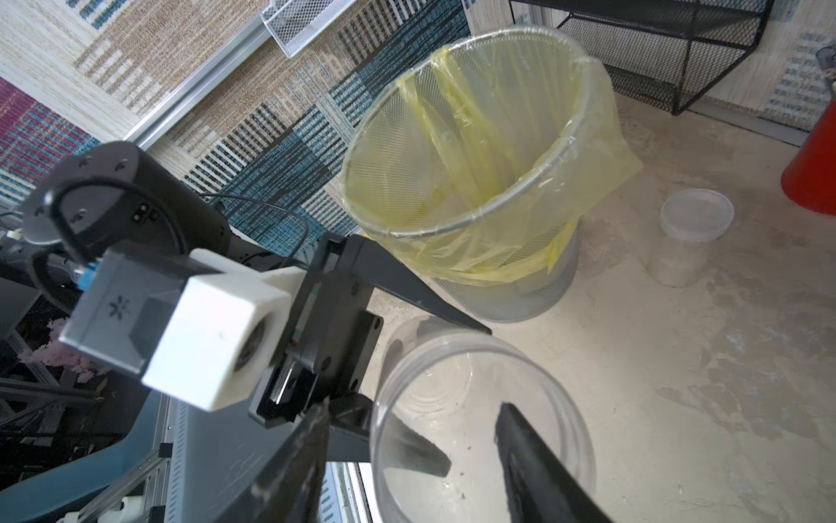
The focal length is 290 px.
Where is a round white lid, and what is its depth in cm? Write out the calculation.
Position in the image: (698, 213)
Edges: (697, 188), (697, 242)
Apparent size = 242 - 188 = 54 px
Actual size ~ 5.5 cm
Distance = focal length * actual size / apparent size = 290 * 5.5 / 54 = 29.5 cm
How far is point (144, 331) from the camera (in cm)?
7.9
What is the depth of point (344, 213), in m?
0.791
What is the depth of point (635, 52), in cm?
50.5
